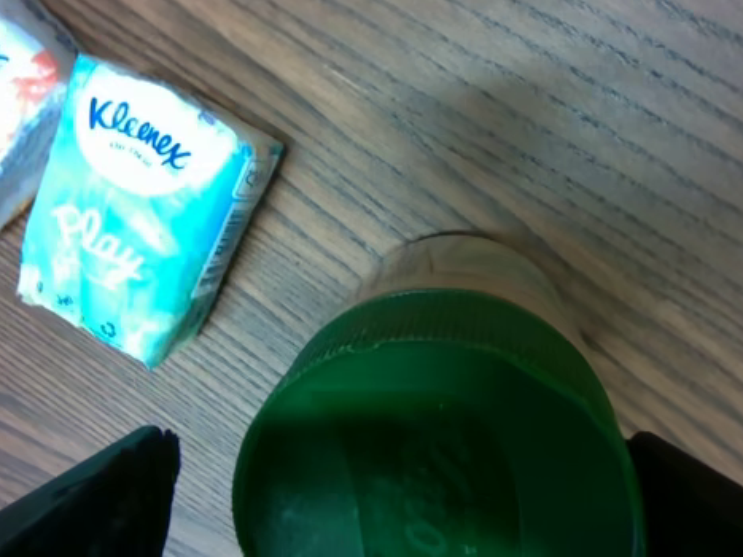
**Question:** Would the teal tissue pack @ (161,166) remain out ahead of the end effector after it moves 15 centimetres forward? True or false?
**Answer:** false

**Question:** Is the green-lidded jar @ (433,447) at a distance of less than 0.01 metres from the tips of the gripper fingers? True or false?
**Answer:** false

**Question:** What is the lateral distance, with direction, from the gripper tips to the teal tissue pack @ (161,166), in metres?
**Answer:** It's 0.06 metres to the left.

